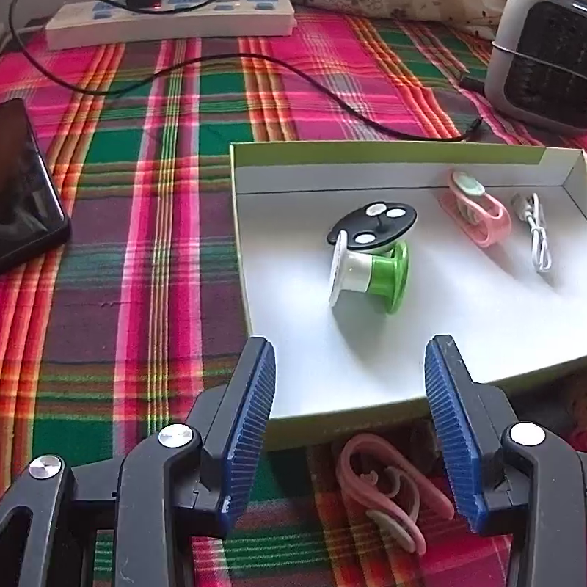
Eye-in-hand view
what is distance between the white power strip seen at (x=248, y=14) and the black phone seen at (x=4, y=213)
[centimeters] No need to be exact. 30 cm
I'd like to know the width of the pink clip seen at (x=477, y=213). [centimeters] No need to be exact. 3 cm
Checking: how far is the white power strip from my camera right now in centimeters? No need to be exact. 40 cm
Which has more distance from the camera: the black phone or the small grey fan heater? The small grey fan heater
Tell me how long the pink clip seen at (x=477, y=213) is, end to end. [centimeters] No need to be exact. 5 cm
